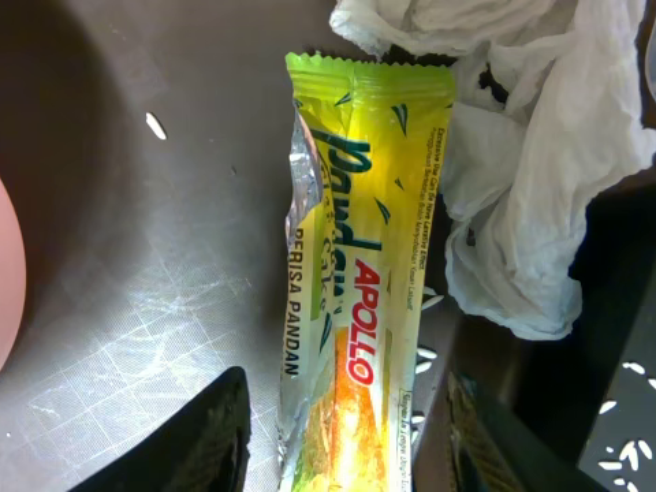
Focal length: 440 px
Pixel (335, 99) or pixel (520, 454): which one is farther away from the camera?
pixel (335, 99)
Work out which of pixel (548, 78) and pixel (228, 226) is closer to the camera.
pixel (548, 78)
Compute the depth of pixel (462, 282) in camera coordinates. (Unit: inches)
4.3 in
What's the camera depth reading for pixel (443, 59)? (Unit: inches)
4.2 in
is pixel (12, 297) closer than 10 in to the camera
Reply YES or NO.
YES
